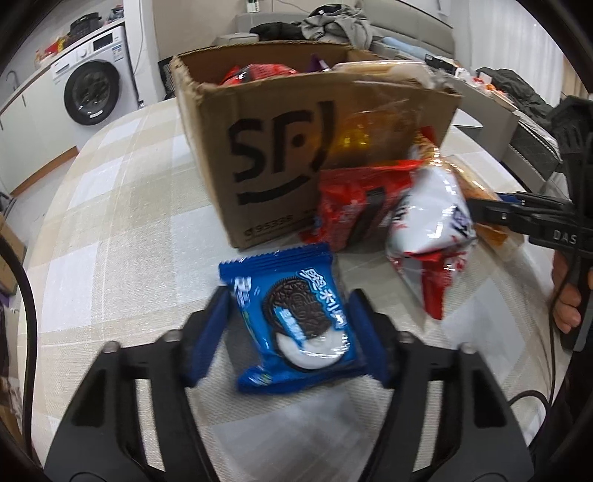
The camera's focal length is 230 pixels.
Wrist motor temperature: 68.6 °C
Q: Need to know if the surface at <343, 348> is further from the camera than the red packet near <352, 211>.
A: Nope.
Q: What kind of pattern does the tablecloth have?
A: A pale checked pattern
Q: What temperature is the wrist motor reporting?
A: 68.6 °C
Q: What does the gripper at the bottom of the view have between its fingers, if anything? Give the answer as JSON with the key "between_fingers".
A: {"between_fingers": "a blue snack packet with a cookie picture"}
Q: Is the blue Oreo packet near <293, 297> more distant from the camera than 20 cm?
A: Nope.
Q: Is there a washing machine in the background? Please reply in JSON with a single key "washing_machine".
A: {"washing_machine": "yes"}
